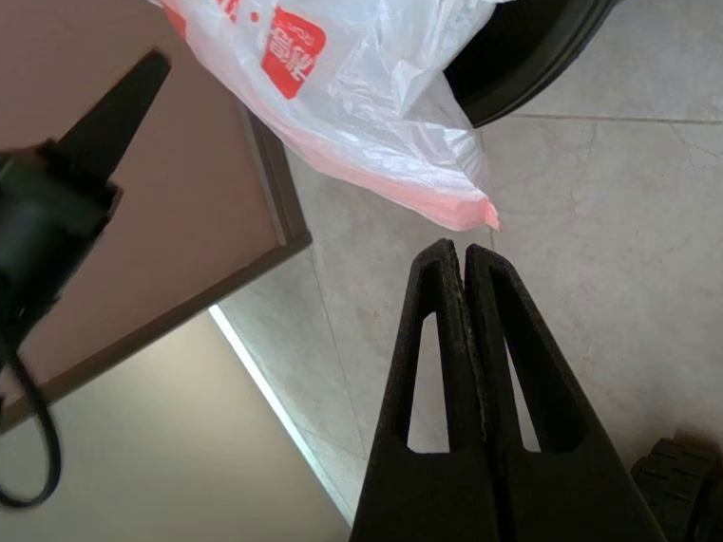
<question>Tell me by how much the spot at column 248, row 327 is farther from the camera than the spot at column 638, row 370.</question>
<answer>55.6 centimeters</answer>
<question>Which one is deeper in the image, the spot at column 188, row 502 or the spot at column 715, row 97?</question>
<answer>the spot at column 188, row 502</answer>
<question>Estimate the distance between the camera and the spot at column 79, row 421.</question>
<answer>105.8 centimeters</answer>
